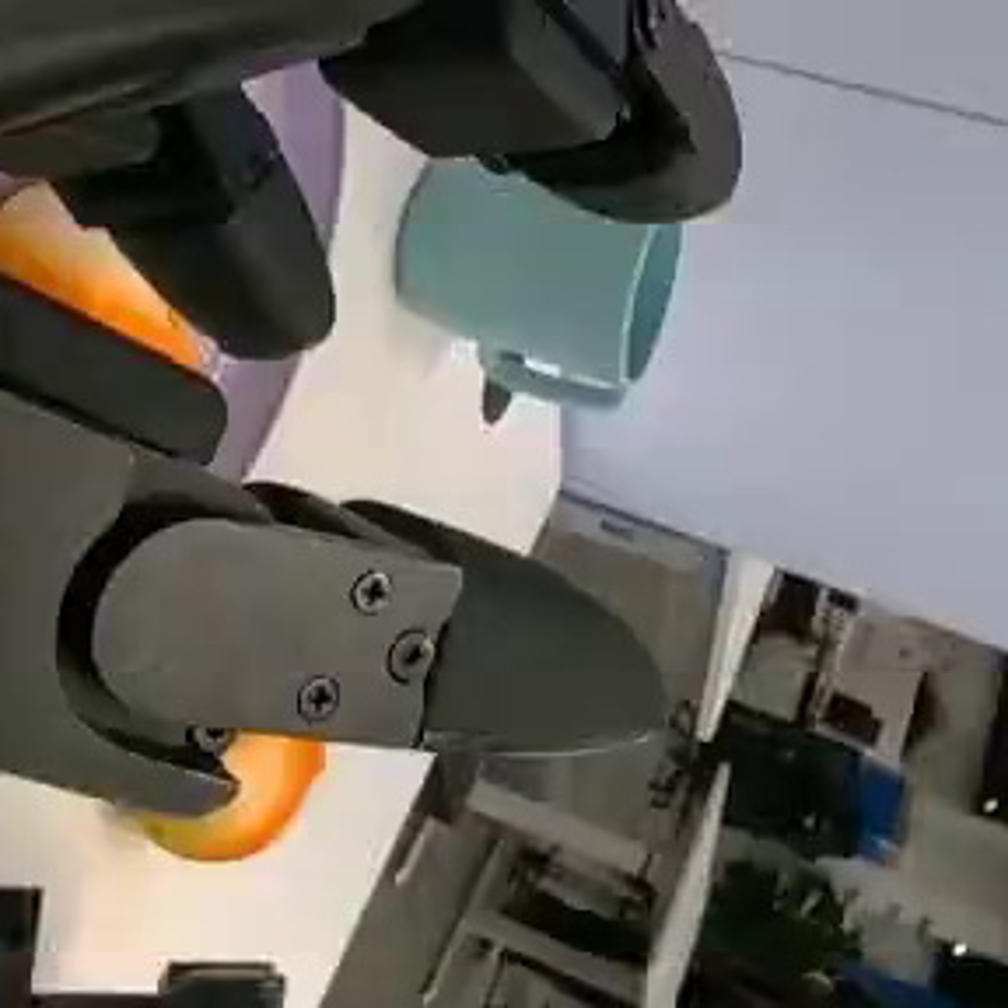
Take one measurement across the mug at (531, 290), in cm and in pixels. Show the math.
True size ≈ 11.6 cm
Opposite edges: (396, 248), (660, 330)
Size in the image = sqrt((660 - 396)^2 + (330 - 248)^2) = 276 px
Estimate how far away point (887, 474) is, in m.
0.765
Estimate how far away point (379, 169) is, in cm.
52.0
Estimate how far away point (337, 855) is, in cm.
67.7
